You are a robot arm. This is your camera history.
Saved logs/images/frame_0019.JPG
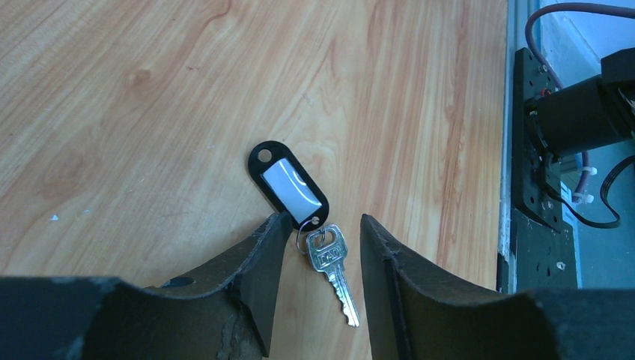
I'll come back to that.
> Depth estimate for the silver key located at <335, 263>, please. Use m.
0.163
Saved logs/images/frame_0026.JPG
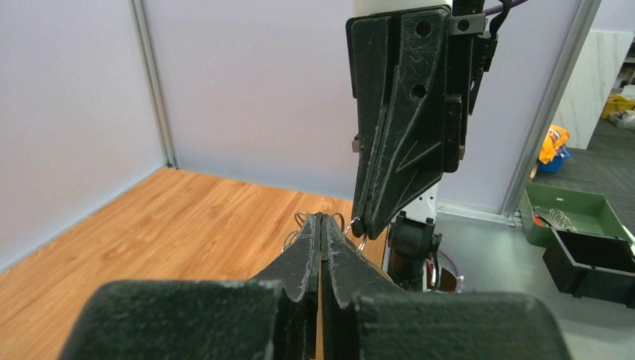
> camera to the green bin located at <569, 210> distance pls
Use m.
0.849
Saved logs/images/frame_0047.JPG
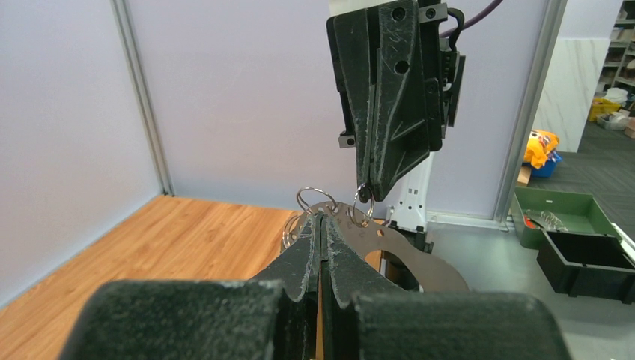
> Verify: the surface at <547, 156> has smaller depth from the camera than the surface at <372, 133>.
Nope.
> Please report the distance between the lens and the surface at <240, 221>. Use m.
0.884
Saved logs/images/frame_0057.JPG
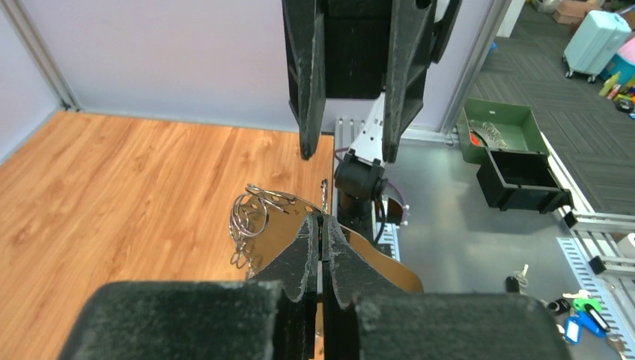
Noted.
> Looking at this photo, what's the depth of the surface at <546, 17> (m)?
4.076
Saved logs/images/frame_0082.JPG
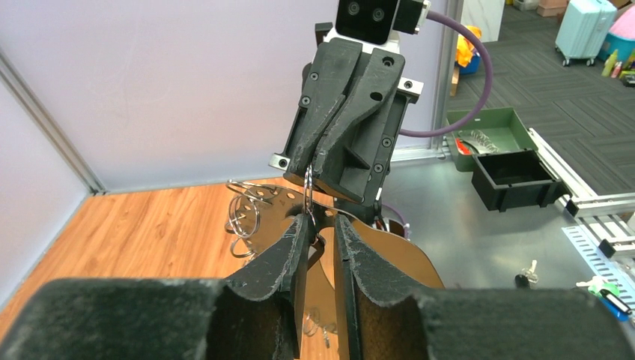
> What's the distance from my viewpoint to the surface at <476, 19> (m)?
3.405
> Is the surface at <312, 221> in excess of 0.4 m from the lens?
Nope.
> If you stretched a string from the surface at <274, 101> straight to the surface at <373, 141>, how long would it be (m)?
0.663
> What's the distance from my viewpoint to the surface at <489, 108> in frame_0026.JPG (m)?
0.745
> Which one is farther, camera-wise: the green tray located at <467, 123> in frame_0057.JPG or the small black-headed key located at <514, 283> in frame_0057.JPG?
green tray
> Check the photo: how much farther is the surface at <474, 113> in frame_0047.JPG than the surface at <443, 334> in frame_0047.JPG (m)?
0.738
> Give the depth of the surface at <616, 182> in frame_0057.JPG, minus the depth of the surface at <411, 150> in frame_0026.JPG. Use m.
1.853
